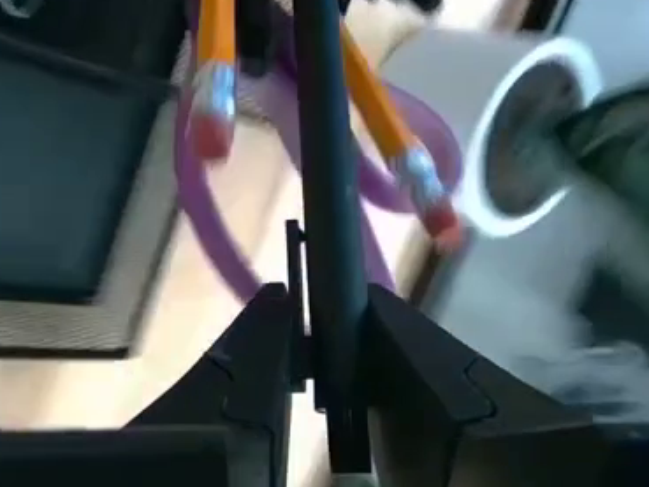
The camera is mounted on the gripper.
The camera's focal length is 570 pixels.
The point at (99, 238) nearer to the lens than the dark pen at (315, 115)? Nope.
